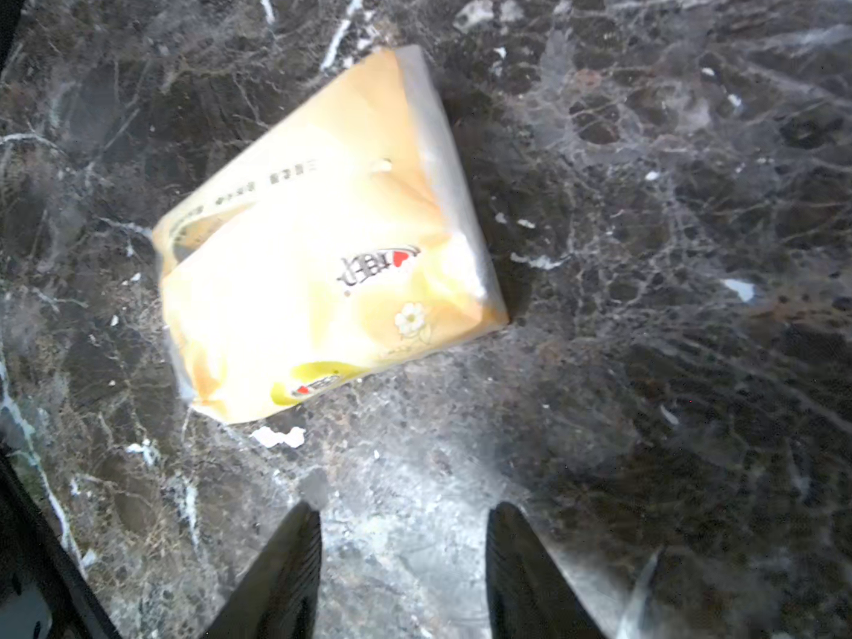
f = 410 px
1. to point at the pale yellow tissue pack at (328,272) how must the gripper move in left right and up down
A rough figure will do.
The in-plane displacement between the gripper axis and the pale yellow tissue pack at (328,272) amounts to 2 cm left and 4 cm up.
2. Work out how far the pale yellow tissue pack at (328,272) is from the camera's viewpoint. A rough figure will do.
From the viewpoint of this photo, the pale yellow tissue pack at (328,272) is 12 cm away.
